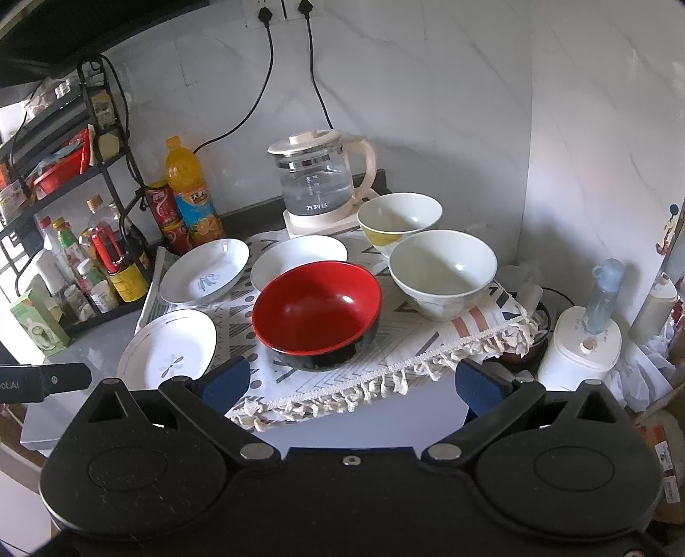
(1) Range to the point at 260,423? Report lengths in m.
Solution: 0.361 m
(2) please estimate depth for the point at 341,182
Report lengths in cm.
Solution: 60.2 cm
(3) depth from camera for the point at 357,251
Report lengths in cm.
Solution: 58.2 cm
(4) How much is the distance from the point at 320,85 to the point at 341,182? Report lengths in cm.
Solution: 24.9 cm
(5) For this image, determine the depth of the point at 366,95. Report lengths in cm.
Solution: 65.2 cm
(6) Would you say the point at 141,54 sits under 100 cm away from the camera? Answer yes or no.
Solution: yes
